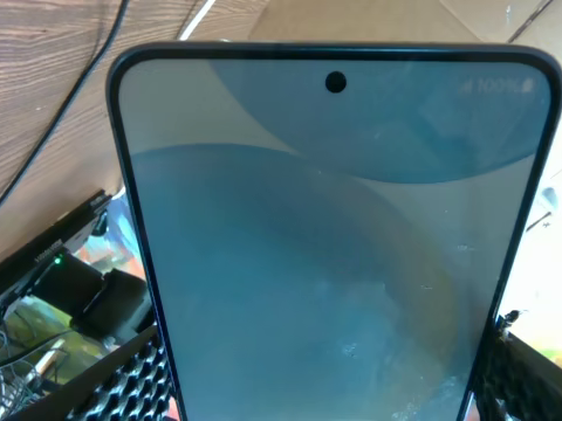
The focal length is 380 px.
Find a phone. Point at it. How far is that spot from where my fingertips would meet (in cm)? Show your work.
Where the fingertips would meet: at (305, 345), depth ≈ 9.5 cm
Phone: at (333, 164), depth ≈ 6.8 cm
Forward = object depth − fingertip depth = 6.8 − 9.5 = -2.7 cm
Right of the fingertips ≈ 0.5 cm
Down from the fingertips ≈ -4.2 cm
Distance = √(forward² + right² + down²) = √((-2.7)² + 0.5² + (-4.2)²) = 5.0 cm
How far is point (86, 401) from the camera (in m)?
0.058
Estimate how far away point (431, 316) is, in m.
0.082
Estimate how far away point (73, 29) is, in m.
0.270
